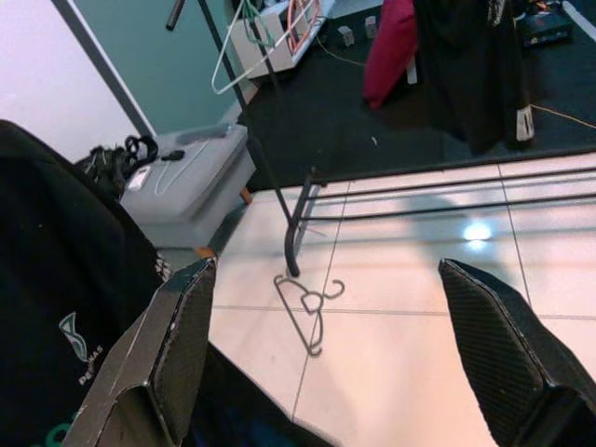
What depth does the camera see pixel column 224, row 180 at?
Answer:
Roughly 1270mm.
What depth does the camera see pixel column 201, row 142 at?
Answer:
Roughly 1302mm.
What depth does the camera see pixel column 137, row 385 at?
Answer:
Roughly 67mm.
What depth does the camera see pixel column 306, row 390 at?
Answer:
Roughly 921mm.
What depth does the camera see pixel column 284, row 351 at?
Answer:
Roughly 1012mm.
